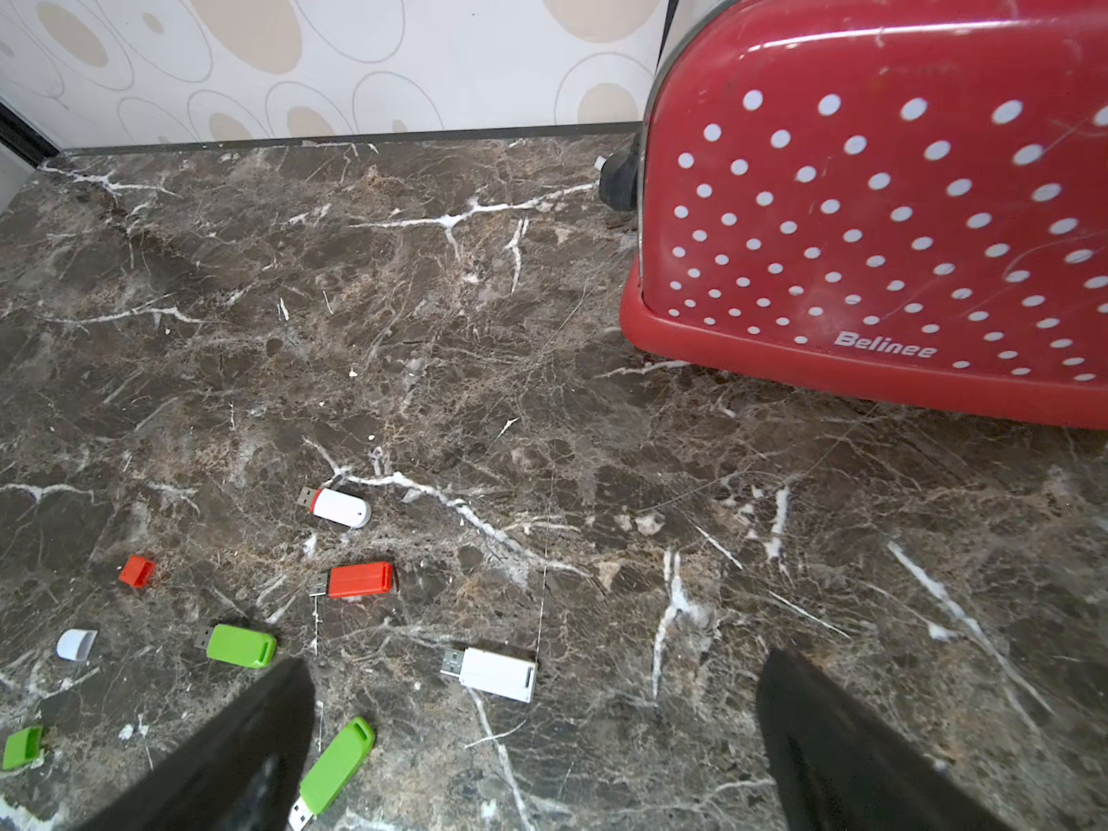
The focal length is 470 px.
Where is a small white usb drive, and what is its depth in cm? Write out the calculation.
Location: (493, 673)
Endpoints: (442, 661), (533, 683)
Apparent size = √((533 − 442)² + (683 − 661)²) = 94 px
Physical size ≈ 5.4 cm
Depth = focal length × physical size ÷ apparent size = 470 × 5.4 ÷ 94 = 27.0 cm
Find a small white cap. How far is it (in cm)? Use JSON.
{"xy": [73, 647], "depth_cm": 31.2}
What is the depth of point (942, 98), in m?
0.142
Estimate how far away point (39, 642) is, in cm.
32.7
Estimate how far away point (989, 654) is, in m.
0.220
